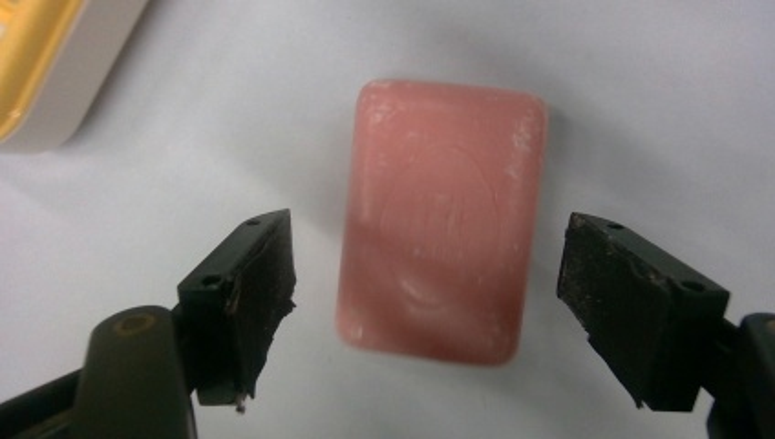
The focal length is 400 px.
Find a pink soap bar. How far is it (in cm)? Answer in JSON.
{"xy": [448, 145], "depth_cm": 10.5}
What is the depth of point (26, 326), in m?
0.15
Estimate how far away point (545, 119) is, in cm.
10.7
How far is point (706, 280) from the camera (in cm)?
6.6
